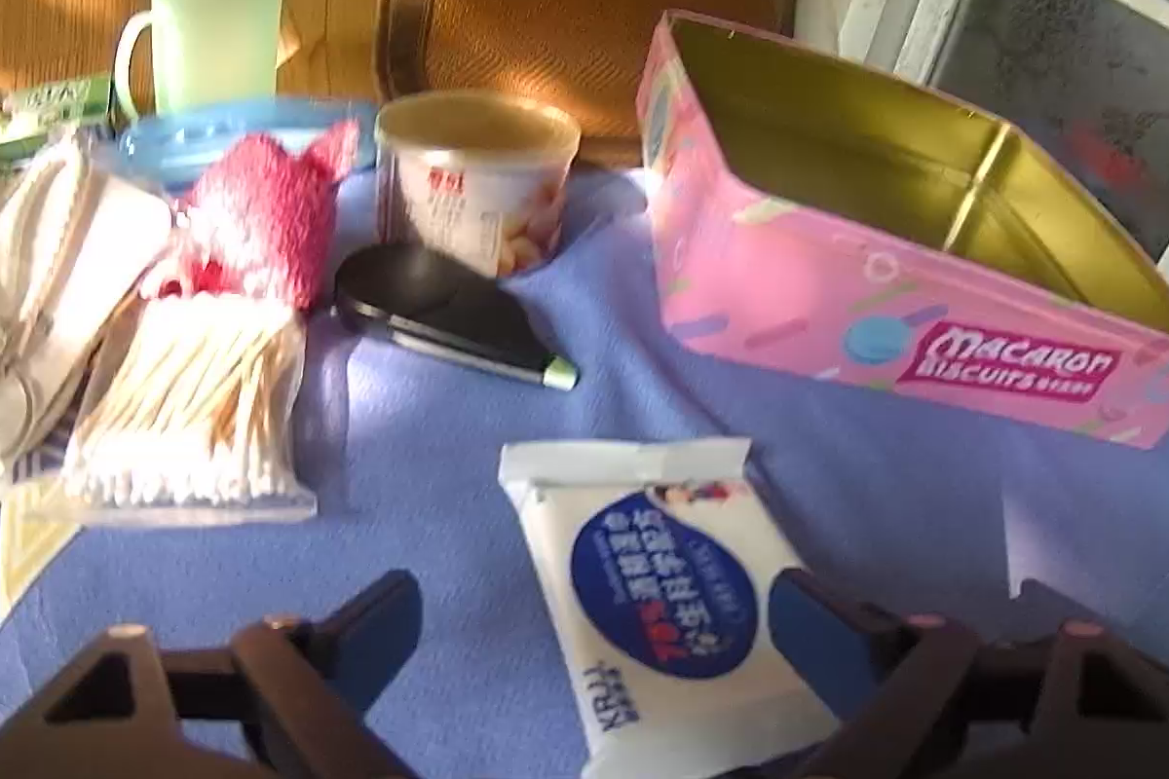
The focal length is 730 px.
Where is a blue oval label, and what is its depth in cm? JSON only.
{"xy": [662, 590], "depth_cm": 19.3}
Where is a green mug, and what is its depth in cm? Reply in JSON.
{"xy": [212, 23], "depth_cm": 31.5}
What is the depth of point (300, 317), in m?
0.227
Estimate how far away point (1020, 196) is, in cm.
49.4
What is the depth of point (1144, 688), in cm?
6.7
